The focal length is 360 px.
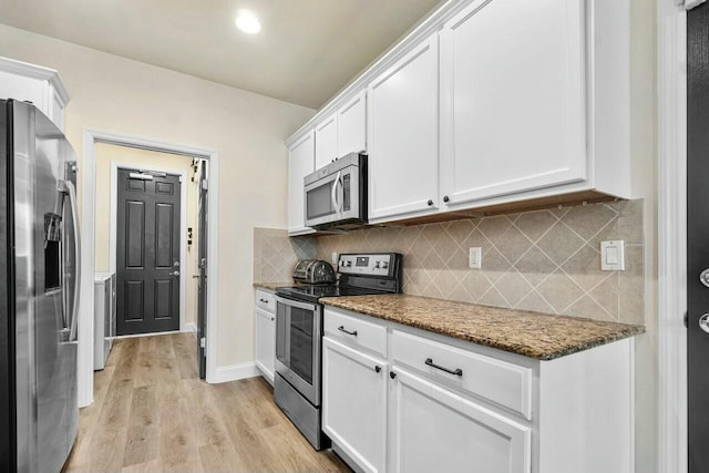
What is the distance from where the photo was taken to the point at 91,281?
2.62m

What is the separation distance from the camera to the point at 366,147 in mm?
2236

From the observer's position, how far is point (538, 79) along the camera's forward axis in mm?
1270

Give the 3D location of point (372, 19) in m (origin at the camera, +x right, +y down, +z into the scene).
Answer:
(0.12, -1.38, 2.27)

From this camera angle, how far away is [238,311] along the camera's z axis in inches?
126

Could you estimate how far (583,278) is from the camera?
1395 millimetres

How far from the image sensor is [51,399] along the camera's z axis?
161cm

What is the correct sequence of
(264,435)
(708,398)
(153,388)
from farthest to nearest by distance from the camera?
(153,388) > (264,435) > (708,398)

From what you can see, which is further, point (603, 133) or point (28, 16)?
point (28, 16)

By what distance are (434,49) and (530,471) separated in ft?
5.59

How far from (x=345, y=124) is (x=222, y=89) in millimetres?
1442

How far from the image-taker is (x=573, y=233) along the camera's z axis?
144cm

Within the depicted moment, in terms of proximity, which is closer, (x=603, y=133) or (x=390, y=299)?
(x=603, y=133)

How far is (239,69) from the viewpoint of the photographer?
2920 millimetres

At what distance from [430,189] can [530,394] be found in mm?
1028

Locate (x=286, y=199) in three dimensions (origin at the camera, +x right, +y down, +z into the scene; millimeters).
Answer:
(-666, -358, 3484)

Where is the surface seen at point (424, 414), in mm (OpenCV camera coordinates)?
(259, 658, 1313)

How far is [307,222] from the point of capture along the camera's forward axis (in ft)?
9.52

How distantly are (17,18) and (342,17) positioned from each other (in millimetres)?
2114

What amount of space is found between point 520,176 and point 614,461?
101 cm

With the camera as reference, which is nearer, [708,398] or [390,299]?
[708,398]

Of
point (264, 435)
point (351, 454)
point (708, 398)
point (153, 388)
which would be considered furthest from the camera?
point (153, 388)

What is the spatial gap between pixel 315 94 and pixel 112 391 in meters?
3.06
